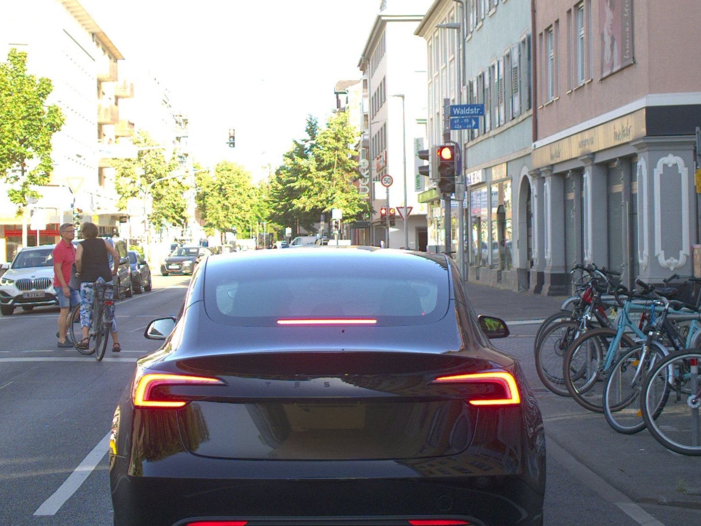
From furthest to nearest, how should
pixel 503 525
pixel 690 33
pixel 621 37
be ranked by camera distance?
pixel 621 37, pixel 690 33, pixel 503 525

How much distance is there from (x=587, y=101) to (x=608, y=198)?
3121 mm

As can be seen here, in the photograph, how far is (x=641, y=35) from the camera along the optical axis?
28.8 m

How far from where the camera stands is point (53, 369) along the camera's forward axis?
17358 millimetres

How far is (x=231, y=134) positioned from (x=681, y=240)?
39180mm

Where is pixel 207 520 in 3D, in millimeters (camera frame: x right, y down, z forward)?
(-549, 981, 5740)

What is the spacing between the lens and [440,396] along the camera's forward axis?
5.83 m

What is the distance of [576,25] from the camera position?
35.7m

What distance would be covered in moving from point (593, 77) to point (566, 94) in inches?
147

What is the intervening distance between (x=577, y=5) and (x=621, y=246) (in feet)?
21.5

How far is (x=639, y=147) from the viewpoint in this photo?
1152 inches

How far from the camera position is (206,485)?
5810mm

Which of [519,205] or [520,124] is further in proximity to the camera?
[519,205]

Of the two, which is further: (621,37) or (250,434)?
(621,37)

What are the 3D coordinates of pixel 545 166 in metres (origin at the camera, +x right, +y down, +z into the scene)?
(5.26, -2.59, 40.54)

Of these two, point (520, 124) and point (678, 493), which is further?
point (520, 124)

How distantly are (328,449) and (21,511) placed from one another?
3.30 meters

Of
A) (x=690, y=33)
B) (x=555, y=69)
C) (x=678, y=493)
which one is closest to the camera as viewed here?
(x=678, y=493)

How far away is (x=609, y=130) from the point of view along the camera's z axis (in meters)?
31.6

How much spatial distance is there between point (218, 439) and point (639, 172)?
25336 mm

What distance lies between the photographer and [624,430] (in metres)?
11.4

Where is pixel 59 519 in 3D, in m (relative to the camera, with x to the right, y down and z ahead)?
(-1.58, 1.38, 8.12)

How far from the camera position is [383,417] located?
5.75 metres
